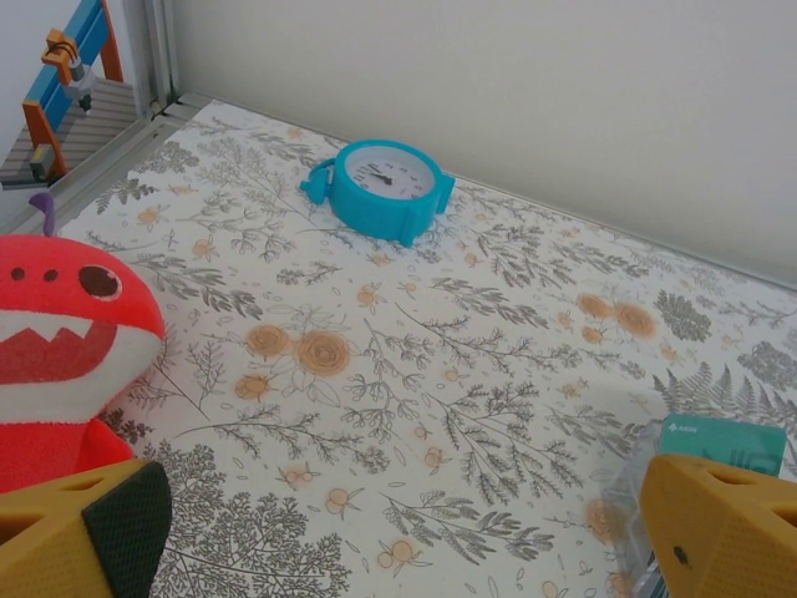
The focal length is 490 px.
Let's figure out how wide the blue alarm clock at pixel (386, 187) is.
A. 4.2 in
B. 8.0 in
A
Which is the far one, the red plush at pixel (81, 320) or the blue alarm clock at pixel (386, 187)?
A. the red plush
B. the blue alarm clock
B
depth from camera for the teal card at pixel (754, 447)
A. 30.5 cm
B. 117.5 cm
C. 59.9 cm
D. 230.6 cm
A
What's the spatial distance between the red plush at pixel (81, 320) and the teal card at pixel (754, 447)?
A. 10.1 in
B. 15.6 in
B
